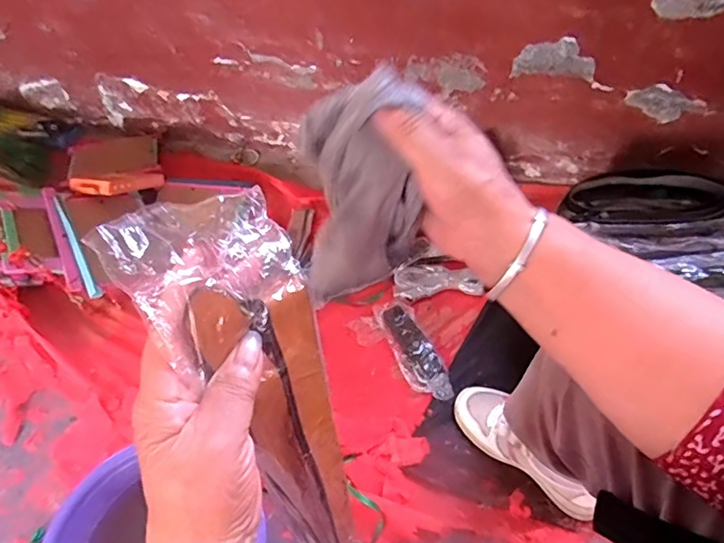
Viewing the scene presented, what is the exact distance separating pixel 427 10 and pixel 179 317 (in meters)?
0.796

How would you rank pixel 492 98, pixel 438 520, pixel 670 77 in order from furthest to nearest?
pixel 492 98 → pixel 670 77 → pixel 438 520

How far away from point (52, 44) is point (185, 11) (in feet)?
1.249

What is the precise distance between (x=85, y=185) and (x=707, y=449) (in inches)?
41.43

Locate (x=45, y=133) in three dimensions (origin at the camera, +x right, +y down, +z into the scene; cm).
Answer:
(-78.4, -34.3, 127.6)

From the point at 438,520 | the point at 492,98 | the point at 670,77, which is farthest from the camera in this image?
the point at 492,98

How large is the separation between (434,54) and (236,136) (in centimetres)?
52.5

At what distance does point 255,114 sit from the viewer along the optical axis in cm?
115.8

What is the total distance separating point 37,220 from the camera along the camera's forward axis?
963 millimetres

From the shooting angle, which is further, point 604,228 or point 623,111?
point 623,111

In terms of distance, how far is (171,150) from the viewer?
1.294 m

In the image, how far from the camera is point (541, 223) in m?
0.303

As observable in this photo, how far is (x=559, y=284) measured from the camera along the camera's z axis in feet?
0.984

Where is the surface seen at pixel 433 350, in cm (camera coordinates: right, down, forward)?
(12.2, 13.5, 87.6)

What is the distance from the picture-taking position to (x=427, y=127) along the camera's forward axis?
0.298m

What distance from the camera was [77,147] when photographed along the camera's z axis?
1.287 m

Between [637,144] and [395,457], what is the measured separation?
0.727m

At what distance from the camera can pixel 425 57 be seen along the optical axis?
93.6 cm

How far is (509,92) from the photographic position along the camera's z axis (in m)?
0.949

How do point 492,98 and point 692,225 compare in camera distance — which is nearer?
point 692,225

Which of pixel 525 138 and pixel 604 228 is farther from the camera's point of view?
pixel 525 138

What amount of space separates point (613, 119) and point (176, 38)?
859 mm

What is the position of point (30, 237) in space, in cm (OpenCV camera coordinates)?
(-61.1, -6.3, 94.9)
